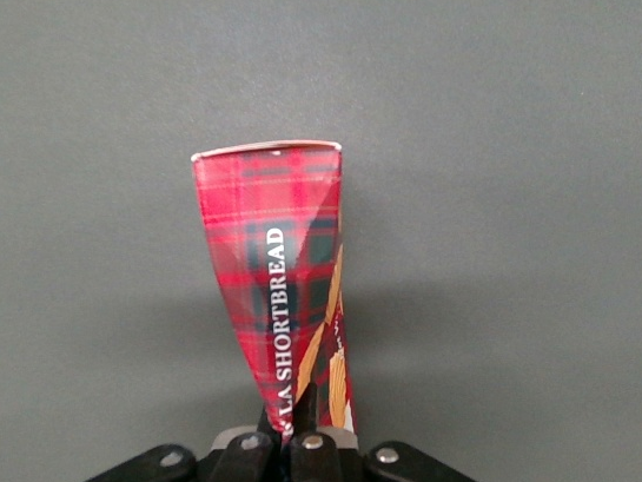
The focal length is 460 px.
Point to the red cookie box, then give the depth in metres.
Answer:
(278, 281), 0.119 metres

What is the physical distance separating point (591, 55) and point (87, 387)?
1.021 feet

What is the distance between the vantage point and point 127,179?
22.9 centimetres

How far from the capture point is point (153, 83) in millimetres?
226

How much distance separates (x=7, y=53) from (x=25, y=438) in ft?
0.64

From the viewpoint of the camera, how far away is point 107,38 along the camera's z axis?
22.4 cm

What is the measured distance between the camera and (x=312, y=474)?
0.322 feet

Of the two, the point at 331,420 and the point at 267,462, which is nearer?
the point at 267,462

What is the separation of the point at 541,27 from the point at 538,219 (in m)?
0.10

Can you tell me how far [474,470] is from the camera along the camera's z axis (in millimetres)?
248

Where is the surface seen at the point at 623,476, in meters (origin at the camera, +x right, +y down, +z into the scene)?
(0.171, 0.133, 0.252)

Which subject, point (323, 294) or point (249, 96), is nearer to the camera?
point (323, 294)

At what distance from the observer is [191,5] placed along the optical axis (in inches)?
8.84

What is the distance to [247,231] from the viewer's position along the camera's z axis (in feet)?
0.39

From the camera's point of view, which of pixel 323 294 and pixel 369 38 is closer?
pixel 323 294

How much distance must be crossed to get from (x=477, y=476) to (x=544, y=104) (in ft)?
0.67

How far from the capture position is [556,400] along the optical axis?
9.72 inches

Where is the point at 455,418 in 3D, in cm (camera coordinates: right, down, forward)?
(7.3, 9.7, 24.6)
